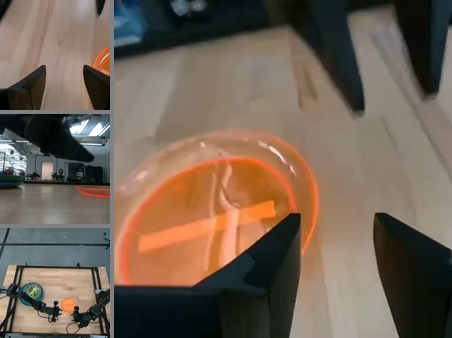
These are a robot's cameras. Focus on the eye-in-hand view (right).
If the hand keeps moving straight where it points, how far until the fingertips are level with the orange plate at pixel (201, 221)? 8.7 cm
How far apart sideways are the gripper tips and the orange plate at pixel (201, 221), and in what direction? 8.3 cm to the left
